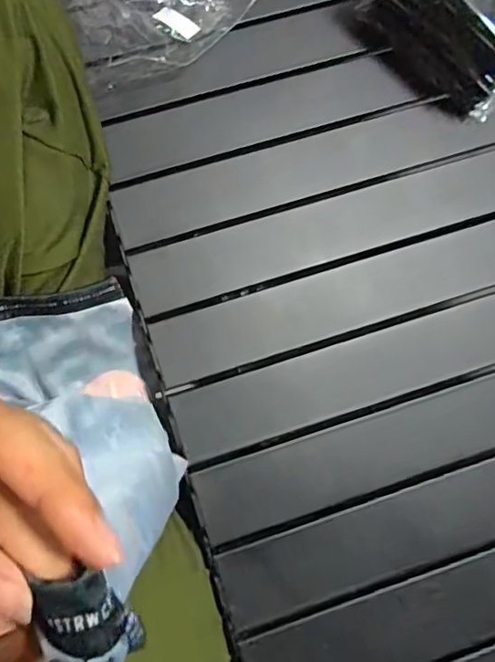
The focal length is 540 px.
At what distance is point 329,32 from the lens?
476 millimetres

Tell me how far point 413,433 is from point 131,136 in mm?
333

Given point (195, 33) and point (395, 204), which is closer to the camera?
point (195, 33)

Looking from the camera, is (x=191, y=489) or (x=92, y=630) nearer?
(x=92, y=630)

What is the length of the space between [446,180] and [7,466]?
0.46 metres

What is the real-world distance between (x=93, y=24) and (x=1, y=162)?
7.43 inches

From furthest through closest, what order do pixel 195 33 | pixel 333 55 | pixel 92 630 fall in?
pixel 333 55 > pixel 195 33 > pixel 92 630

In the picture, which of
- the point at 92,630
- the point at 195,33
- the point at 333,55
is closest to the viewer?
the point at 92,630

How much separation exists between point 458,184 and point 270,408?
0.25m

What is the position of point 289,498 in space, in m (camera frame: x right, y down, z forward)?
(0.027, 0.120, 0.458)

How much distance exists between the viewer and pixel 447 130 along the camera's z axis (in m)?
0.50

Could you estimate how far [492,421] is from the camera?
19.34 inches

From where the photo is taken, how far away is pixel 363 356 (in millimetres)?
472

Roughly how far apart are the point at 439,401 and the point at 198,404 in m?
0.19

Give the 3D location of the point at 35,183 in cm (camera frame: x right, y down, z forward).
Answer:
(-15.8, -10.9, 37.3)

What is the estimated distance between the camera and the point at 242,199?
1.495ft

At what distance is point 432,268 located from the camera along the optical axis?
1.596ft

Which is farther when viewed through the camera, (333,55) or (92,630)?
(333,55)

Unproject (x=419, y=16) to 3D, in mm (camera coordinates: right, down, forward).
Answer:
(144, -264, 440)

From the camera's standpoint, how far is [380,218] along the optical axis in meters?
0.48

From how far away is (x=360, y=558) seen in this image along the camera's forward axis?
1.531 feet

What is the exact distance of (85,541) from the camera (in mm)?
133

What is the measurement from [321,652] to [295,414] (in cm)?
16.2
